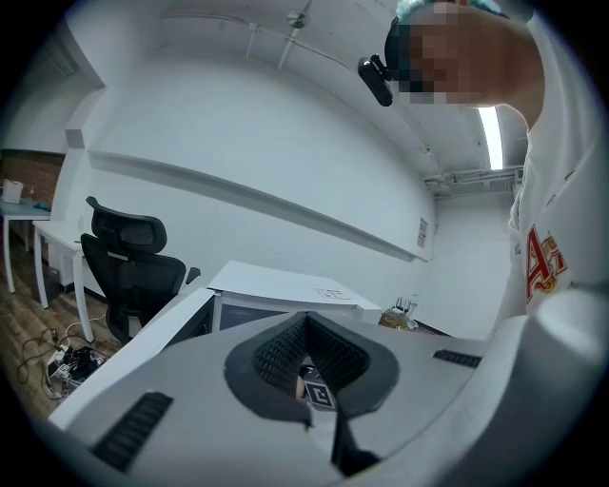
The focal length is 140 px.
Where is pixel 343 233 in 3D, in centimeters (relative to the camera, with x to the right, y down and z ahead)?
(45.3, -11.2, 168.0)

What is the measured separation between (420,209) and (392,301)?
177.9cm

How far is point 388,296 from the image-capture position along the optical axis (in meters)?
2.170

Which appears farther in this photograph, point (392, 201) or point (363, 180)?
point (392, 201)

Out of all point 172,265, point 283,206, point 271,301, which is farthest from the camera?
point 283,206

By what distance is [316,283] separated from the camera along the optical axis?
0.469m

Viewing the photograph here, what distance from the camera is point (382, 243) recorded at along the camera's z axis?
6.471ft

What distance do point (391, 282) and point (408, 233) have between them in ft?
2.871

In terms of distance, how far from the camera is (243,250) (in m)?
1.254

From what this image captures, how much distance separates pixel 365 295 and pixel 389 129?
2477 mm

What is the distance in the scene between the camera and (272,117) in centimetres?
109.3

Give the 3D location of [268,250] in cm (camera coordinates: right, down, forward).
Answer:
(-34.8, 7.5, 134.9)

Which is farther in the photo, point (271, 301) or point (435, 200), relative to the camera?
point (435, 200)

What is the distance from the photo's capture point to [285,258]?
1422 mm

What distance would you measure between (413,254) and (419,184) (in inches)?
52.92

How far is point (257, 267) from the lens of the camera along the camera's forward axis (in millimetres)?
486

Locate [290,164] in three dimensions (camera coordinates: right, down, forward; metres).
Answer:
(-0.132, -0.726, 1.218)

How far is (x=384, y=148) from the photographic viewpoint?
1.738 m

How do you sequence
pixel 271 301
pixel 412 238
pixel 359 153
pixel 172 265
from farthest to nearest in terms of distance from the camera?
1. pixel 412 238
2. pixel 359 153
3. pixel 172 265
4. pixel 271 301

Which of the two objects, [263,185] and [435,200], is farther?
[435,200]

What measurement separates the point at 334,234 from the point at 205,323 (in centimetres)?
154.5

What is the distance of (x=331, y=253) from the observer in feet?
5.354

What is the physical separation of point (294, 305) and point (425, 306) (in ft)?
11.884
